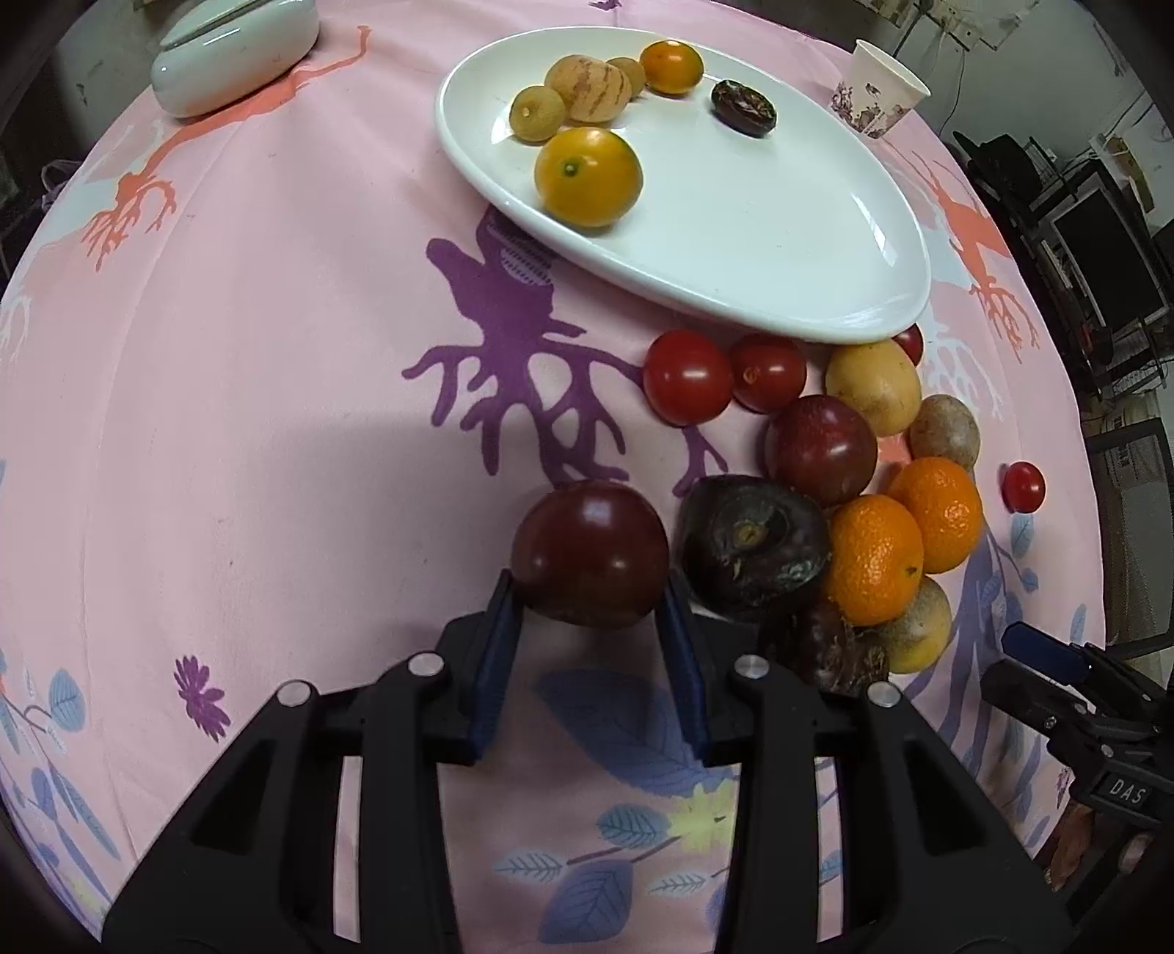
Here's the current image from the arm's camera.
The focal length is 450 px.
To grasp the dark red tomato near (x=591, y=561), the gripper must open about 0.04 metres.
In camera coordinates, the yellow tomato near (x=587, y=175) has a depth of 0.12 metres.
In the comparison between the dark wrinkled fruit near (x=751, y=547) and the white oval plate near (x=771, y=219), the closer to the camera is the dark wrinkled fruit.
Of the pink patterned cloth near (x=257, y=404) and the dark red tomato near (x=591, y=561), the lower depth value goes to the dark red tomato.
